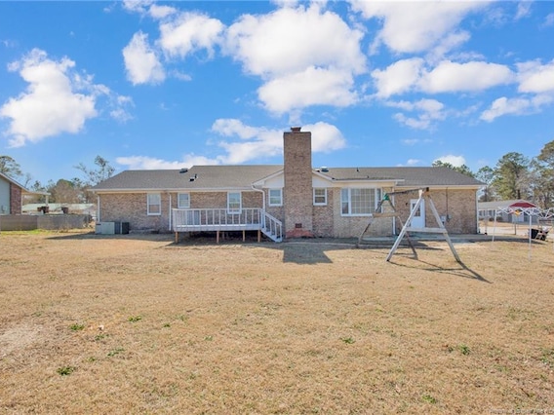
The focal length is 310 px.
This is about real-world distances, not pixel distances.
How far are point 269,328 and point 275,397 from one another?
1.64 m

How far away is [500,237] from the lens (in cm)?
1818

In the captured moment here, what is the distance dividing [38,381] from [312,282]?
517 cm

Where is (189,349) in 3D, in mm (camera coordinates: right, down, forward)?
(-1086, 1772, 3935)

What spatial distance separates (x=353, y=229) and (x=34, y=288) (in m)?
13.9

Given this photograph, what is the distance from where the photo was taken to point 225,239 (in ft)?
55.2

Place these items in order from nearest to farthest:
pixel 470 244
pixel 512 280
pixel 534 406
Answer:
pixel 534 406
pixel 512 280
pixel 470 244

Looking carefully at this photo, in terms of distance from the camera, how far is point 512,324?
4.62m

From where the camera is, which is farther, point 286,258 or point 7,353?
point 286,258

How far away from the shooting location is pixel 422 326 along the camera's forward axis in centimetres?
456

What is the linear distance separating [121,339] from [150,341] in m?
0.43

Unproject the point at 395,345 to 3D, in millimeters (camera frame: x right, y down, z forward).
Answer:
(1508, 1756, 3970)

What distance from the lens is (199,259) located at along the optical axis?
10.5 m

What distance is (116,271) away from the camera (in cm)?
870

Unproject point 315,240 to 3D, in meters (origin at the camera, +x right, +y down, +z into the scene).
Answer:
(1.91, 1.62, 15.50)

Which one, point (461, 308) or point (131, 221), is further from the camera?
point (131, 221)

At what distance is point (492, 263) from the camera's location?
378 inches

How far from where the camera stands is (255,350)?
3.89 m

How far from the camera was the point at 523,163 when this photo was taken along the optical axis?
55.3 meters

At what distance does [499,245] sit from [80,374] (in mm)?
16393

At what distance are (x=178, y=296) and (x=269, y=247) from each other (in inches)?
279

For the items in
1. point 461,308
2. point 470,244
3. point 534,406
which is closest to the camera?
point 534,406
